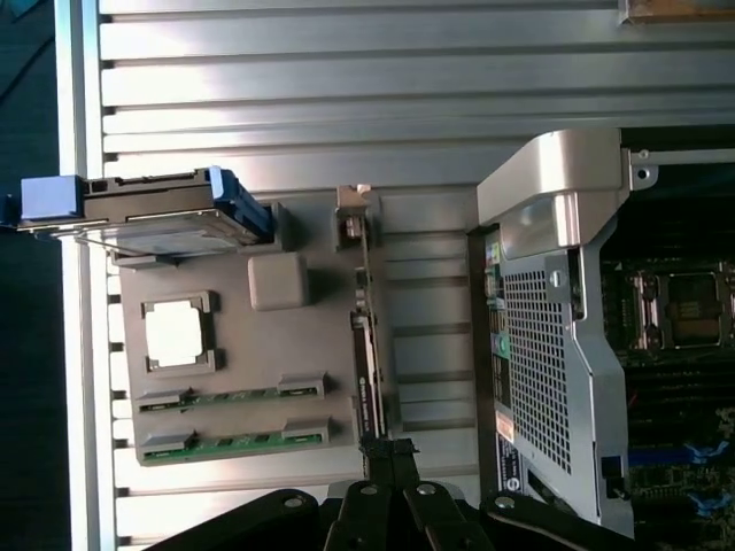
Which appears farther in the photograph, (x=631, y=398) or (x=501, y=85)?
(x=501, y=85)

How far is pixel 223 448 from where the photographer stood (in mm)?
348

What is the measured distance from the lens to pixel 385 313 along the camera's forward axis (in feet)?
1.246

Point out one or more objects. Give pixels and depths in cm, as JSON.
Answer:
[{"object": "twin", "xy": [234, 440], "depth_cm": 35.8}, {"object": "ram stick", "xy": [234, 398], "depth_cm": 35.3}, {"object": "upright expansion card", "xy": [366, 343], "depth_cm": 29.8}]

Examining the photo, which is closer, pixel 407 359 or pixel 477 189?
pixel 477 189

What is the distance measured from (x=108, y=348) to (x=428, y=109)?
13.32 inches

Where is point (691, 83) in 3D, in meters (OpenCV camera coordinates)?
(0.288, -0.175, 0.396)

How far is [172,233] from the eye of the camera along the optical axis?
0.874ft

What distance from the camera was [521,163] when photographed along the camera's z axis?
24.3 cm

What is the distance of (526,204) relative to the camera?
249mm

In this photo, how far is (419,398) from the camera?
0.379 meters

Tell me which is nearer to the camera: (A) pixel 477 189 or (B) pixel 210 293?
(A) pixel 477 189

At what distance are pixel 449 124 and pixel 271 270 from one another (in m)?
0.236

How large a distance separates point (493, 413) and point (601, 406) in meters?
0.157

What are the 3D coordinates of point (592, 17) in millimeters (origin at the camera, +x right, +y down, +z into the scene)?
(200, -234, 397)

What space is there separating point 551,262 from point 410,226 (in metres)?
0.158

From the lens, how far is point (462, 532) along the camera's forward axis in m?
0.085

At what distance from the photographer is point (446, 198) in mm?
387
